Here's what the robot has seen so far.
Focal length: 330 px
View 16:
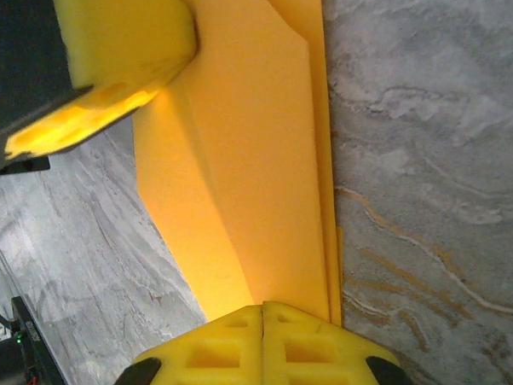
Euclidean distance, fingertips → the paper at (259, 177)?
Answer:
40 mm
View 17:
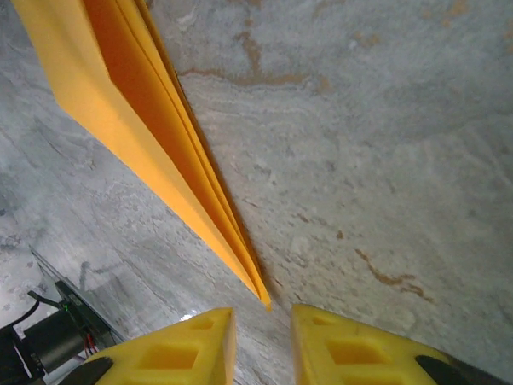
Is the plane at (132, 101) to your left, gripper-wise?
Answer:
yes
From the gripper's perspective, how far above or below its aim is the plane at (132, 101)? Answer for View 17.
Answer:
up by 55 mm
